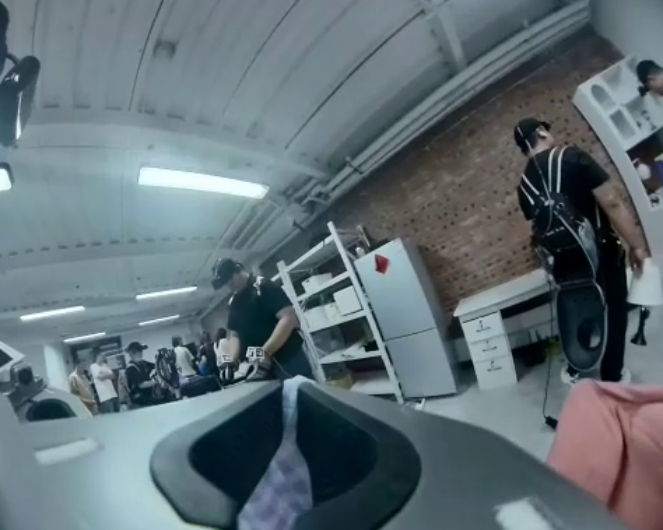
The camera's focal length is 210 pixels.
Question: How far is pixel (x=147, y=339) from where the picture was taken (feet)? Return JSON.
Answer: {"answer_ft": 12.2}

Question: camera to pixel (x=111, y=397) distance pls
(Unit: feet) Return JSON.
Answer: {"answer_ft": 7.0}

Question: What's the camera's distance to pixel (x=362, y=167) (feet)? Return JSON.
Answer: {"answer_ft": 7.7}

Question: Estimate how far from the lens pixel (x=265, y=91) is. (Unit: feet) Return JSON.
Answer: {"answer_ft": 4.6}

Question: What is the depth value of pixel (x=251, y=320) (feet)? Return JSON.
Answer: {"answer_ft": 4.5}

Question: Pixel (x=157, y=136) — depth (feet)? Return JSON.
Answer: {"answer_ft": 3.6}

